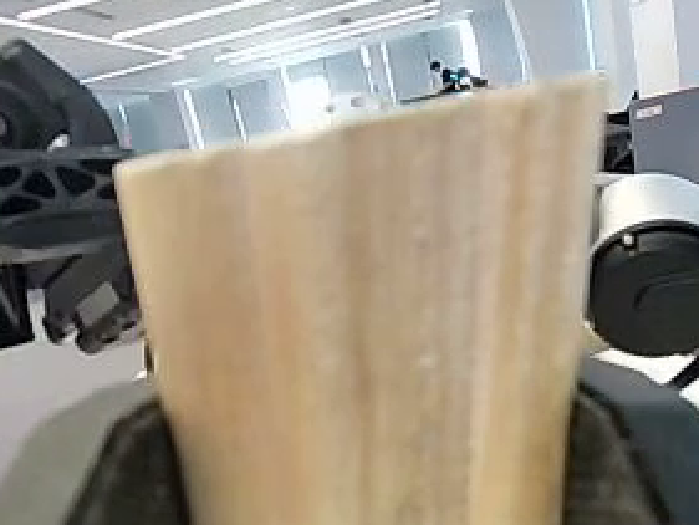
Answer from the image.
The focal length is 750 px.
So how far away from us is pixel (550,215) in this picture?
About 74 millimetres
I want to know how far the leg located at (354,508) is from the camera.
About 75 millimetres
Tell me which of pixel (324,449) and pixel (677,187) is more distant from the lens.
Pixel (677,187)
Quick one: pixel (18,83) nearer the lens than pixel (212,332)? Return a boolean.
False
